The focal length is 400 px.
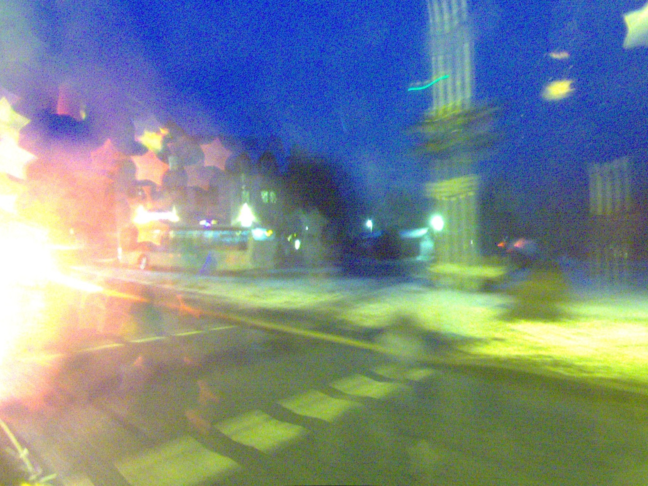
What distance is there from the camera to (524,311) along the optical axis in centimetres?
725

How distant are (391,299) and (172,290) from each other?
283 inches

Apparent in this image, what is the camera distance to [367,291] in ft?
45.9

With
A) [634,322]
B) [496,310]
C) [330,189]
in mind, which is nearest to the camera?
[634,322]

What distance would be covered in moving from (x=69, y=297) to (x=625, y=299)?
16.4 m

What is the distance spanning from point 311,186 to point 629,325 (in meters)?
23.3

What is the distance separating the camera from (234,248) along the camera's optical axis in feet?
79.3

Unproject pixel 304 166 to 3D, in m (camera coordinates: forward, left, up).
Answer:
(29.91, 1.40, 5.52)

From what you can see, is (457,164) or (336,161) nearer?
(457,164)

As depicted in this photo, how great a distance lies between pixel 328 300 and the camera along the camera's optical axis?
11071 mm

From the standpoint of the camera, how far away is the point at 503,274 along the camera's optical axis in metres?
13.8

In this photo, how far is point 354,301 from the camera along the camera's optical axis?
10866 millimetres

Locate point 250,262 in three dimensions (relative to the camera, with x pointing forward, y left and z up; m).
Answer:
(23.56, 4.22, -1.10)

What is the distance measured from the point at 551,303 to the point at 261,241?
743 inches

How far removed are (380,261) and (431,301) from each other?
115ft

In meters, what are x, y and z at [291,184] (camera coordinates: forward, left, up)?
(28.75, 2.28, 4.05)

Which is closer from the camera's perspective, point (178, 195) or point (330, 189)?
point (330, 189)

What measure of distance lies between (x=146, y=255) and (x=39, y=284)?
12951mm

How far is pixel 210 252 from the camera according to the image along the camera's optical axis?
25.0 metres

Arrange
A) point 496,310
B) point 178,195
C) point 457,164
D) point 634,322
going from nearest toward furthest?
1. point 457,164
2. point 634,322
3. point 496,310
4. point 178,195

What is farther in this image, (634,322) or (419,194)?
(634,322)

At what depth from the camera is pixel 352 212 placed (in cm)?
6164

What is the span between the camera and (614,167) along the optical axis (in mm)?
6875
